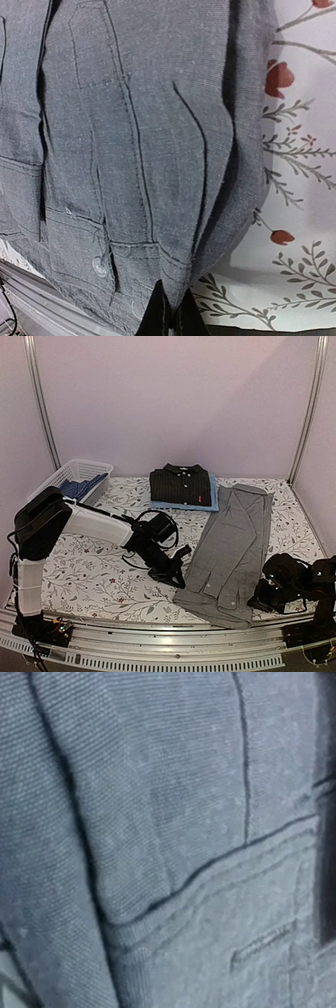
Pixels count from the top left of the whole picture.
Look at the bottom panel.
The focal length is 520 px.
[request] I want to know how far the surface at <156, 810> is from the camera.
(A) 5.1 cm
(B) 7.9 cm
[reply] B
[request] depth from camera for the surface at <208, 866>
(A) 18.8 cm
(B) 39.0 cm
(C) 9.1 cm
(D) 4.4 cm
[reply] C
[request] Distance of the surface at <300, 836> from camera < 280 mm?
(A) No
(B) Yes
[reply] B
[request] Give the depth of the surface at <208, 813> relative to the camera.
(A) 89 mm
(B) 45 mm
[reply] A
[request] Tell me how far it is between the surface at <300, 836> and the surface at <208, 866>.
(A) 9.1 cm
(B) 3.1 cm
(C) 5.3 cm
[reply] B
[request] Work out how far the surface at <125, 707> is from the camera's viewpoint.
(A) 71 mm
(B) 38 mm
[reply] A
